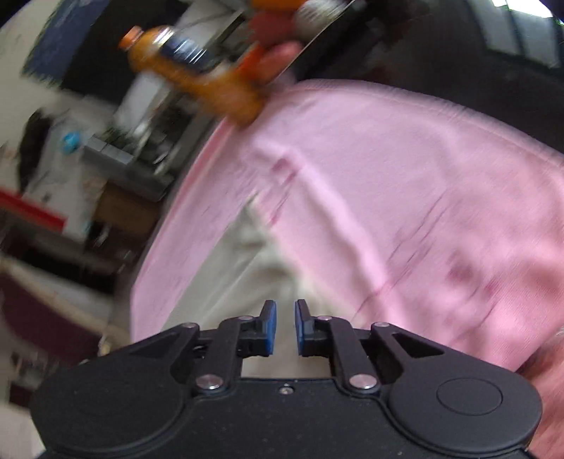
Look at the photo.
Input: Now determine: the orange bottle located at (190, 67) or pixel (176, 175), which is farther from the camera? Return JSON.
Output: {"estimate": "pixel (176, 175)"}
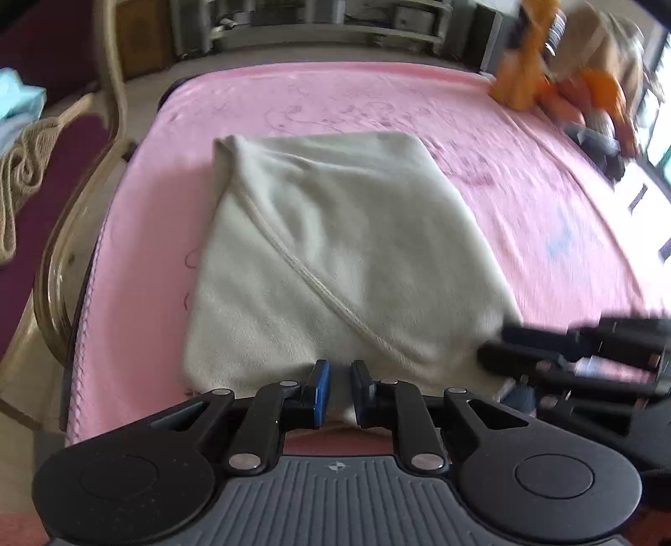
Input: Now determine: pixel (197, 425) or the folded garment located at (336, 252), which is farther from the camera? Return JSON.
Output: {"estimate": "folded garment located at (336, 252)"}
